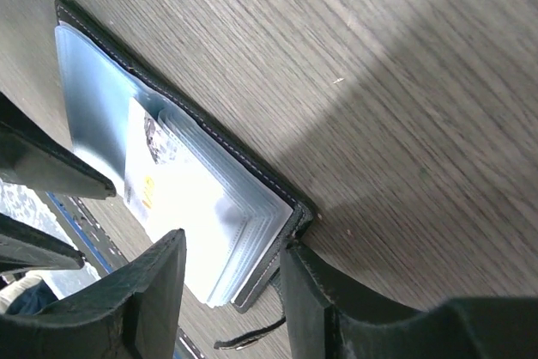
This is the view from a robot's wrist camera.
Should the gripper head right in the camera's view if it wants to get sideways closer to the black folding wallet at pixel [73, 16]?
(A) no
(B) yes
(A) no
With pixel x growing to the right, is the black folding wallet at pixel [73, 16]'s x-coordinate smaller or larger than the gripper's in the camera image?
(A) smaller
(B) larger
(A) smaller
